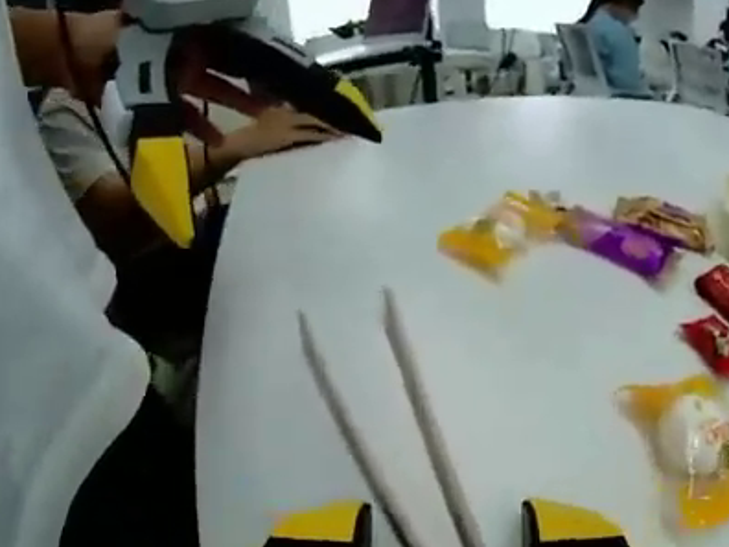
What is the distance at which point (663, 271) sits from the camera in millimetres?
186

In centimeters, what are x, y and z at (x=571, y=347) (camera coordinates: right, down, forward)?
(9.7, 3.4, 16.3)

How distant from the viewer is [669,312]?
0.546 ft

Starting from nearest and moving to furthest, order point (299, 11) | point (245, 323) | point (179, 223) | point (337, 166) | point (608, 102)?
point (179, 223) → point (245, 323) → point (337, 166) → point (608, 102) → point (299, 11)

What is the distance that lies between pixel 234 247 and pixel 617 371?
27.9 cm

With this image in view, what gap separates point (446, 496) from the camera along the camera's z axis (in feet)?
0.392

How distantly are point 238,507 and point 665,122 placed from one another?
31.65 inches

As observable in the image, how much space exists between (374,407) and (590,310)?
0.405ft

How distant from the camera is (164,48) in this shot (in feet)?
0.519

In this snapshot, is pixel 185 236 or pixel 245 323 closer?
pixel 185 236

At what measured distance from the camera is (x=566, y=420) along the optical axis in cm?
13.3

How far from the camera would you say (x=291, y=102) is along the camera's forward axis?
234mm

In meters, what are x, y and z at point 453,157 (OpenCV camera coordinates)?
(0.089, -0.124, 0.391)

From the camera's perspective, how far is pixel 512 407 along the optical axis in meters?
0.144

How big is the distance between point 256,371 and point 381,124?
46.1 centimetres

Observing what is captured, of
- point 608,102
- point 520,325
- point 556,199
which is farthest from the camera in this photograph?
point 608,102

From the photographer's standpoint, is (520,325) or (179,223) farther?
(520,325)

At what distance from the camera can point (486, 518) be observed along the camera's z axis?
0.109 meters

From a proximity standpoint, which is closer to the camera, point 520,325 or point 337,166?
point 520,325

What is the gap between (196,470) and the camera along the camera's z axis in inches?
5.76

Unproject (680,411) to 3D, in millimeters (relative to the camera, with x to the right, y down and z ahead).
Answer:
(116, 50, 103)

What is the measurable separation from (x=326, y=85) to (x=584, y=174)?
25.7cm

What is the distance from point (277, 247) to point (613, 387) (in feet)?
0.786
